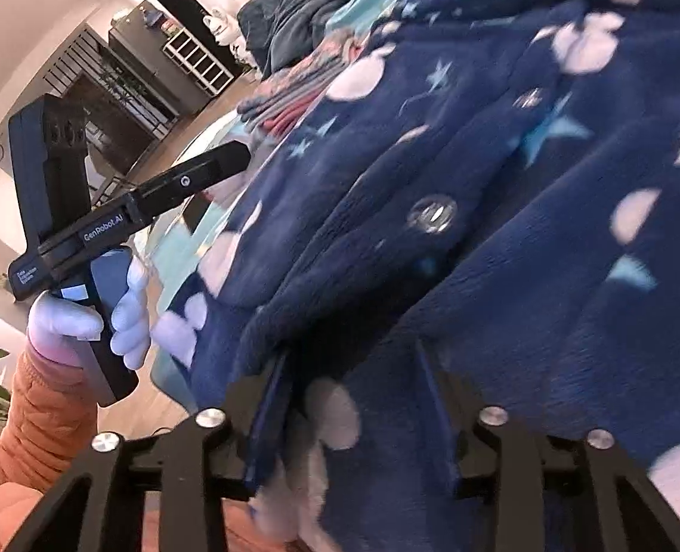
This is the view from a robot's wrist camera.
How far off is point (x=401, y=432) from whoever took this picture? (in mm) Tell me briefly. From where the picture was taken, point (x=401, y=432) is about 105 millimeters away.
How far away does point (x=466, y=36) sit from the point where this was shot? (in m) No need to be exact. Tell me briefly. Point (x=466, y=36) appears at a camera distance of 0.22 meters.
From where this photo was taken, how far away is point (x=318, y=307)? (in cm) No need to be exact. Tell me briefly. The estimated depth of point (x=318, y=307) from the camera is 12 centimeters.
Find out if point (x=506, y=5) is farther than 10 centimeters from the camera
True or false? True
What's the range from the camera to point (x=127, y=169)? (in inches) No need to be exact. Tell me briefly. The camera is separated from point (x=127, y=169) by 156 inches.
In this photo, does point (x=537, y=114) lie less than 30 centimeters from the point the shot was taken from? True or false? True
